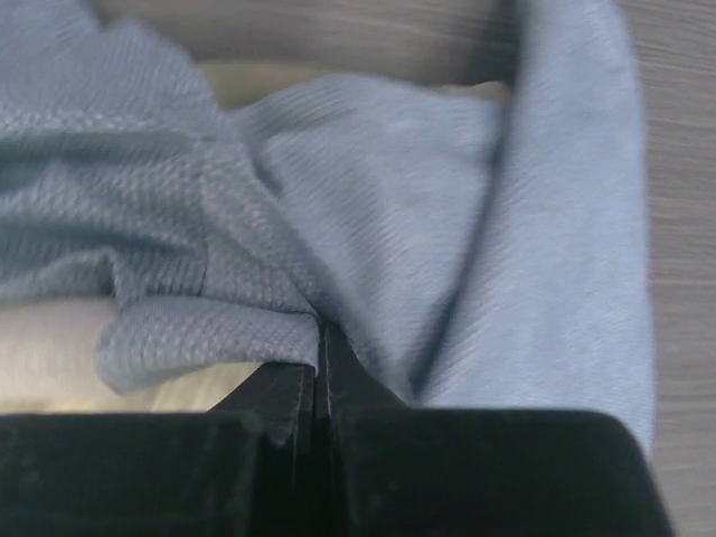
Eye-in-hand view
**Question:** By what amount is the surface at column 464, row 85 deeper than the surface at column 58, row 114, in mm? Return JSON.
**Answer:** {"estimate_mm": 119}

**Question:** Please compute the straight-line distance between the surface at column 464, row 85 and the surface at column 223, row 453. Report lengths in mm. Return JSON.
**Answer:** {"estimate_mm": 259}

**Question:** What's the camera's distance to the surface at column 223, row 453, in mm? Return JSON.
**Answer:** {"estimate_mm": 33}

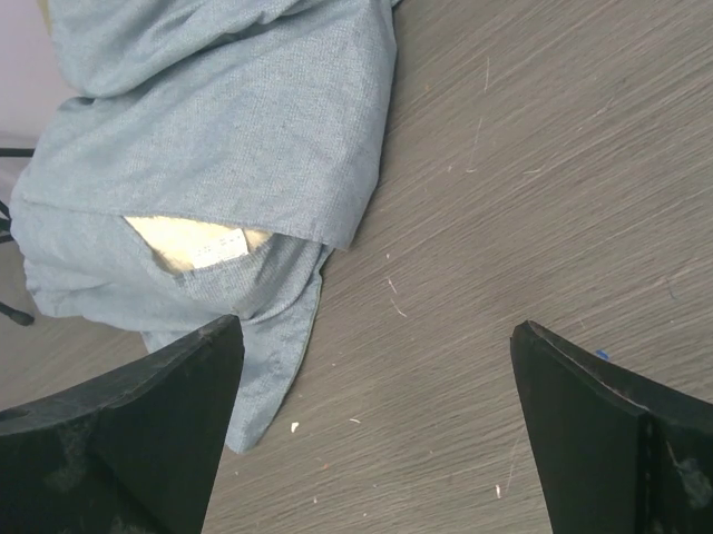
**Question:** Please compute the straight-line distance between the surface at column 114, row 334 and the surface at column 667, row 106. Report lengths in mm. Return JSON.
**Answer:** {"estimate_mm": 613}

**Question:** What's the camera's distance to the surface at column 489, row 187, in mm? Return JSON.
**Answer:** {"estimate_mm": 359}

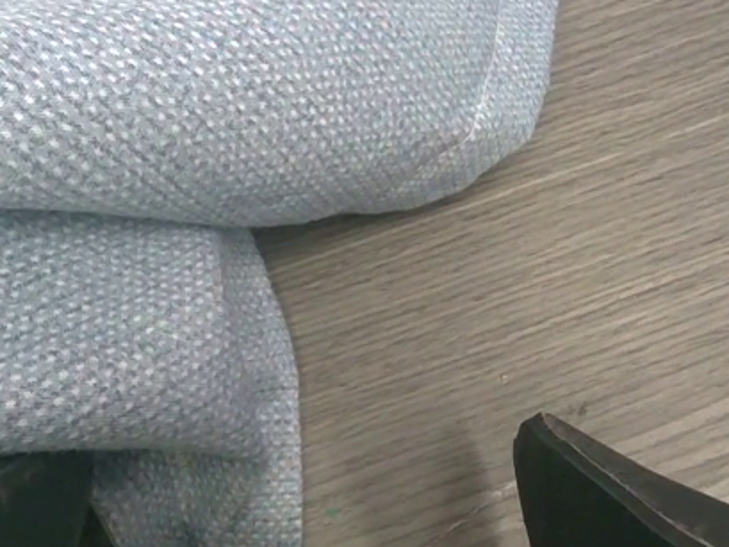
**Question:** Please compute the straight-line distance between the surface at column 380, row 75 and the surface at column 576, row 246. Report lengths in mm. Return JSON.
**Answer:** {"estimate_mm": 78}

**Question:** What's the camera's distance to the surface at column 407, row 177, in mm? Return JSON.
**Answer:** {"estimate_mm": 178}

